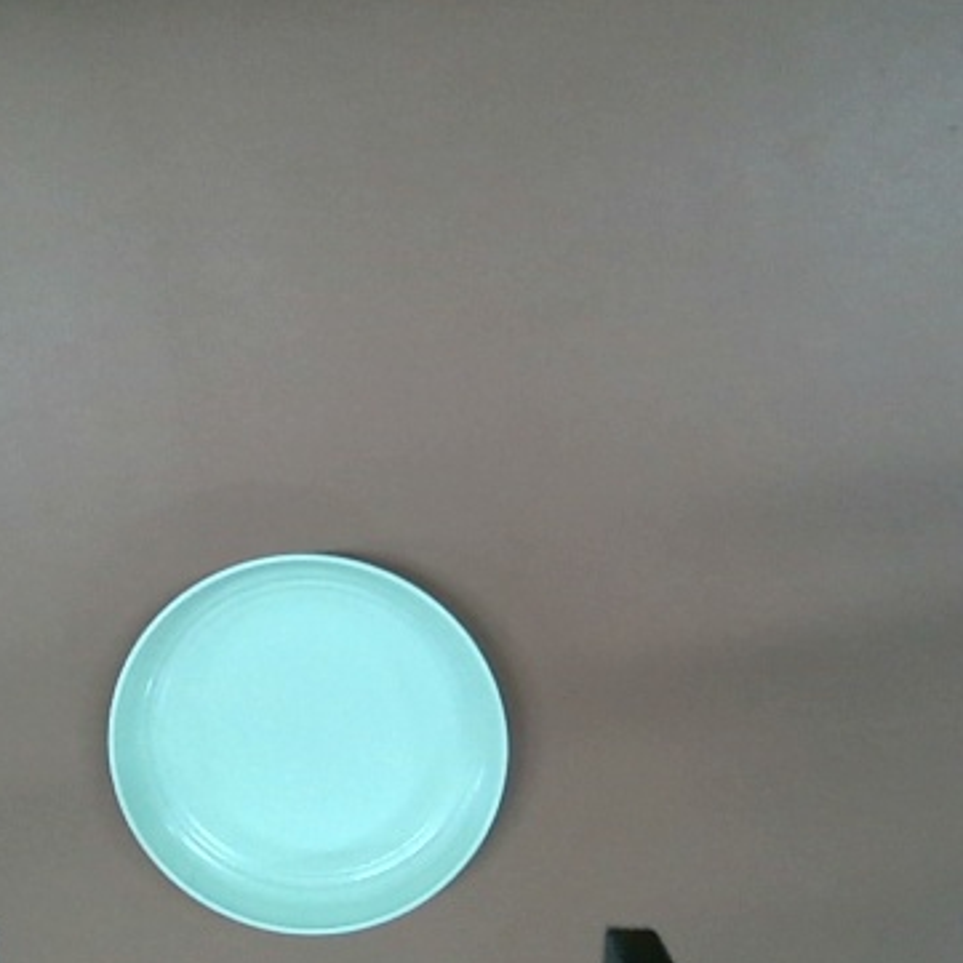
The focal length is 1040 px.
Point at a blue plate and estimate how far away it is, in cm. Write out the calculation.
Pixel: (308, 718)
Edges: (110, 744), (508, 744)
Span in pixels = 508 − 110 = 398 px
Physical span ≈ 19.8 cm
Depth = focal length × physical span / span in pixels = 1040 × 19.8 / 398 = 51.7 cm
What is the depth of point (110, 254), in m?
0.493
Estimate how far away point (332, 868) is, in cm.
54.3
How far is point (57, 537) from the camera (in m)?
0.522
